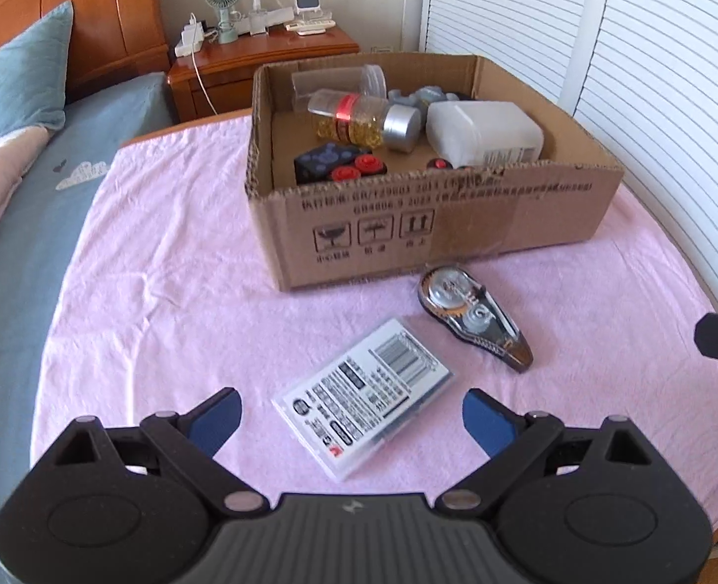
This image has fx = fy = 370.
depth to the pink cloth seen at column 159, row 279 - 23.9 centimetres
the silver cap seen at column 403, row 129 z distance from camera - 26.9 centimetres
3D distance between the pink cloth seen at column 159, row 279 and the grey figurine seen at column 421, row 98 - 26.4 centimetres
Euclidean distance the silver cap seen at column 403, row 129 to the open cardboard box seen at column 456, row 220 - 10.6 centimetres
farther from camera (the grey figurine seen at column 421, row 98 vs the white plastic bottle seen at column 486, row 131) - The grey figurine
